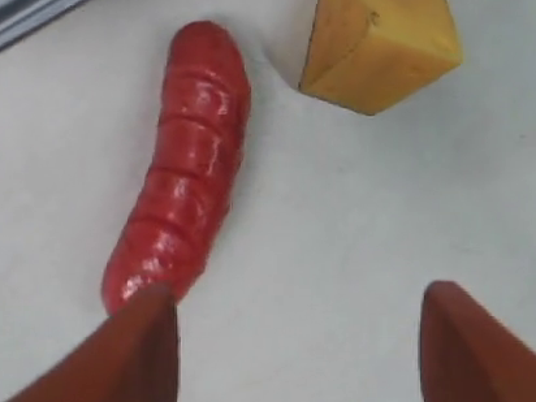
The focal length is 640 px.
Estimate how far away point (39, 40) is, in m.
0.193
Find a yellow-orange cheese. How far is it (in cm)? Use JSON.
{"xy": [379, 9], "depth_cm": 19.0}
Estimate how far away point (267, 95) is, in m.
0.223
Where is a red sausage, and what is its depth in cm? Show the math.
Pixel: (186, 164)
Edge pixels: (152, 165), (231, 188)
Span in pixels = sqrt((231 - 152)^2 + (188 - 165)^2) = 82 px
Physical span: about 2.5 cm
Distance from the camera = focal length * physical span / span in pixels = 640 * 2.5 / 82 = 19.5 cm
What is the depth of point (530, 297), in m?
0.276
